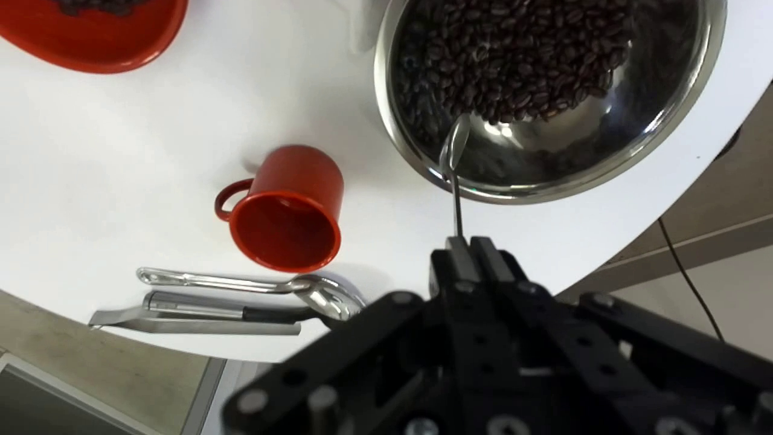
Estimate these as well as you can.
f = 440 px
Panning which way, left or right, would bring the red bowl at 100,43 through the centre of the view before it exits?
left

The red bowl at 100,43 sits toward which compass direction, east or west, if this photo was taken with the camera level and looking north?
west

